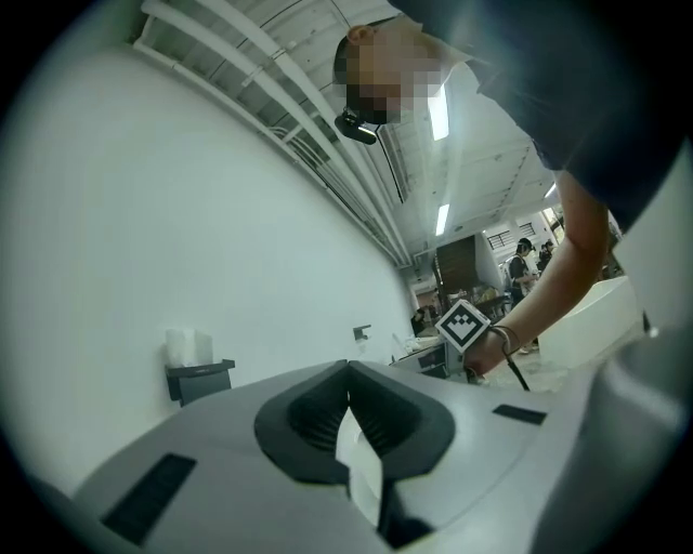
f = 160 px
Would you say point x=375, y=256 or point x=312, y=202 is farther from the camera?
point x=375, y=256
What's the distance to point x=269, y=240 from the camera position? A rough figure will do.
~33 inches
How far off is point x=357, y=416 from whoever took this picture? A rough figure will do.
~4 inches
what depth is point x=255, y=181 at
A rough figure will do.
~34 inches
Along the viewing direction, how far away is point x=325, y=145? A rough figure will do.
~49 inches
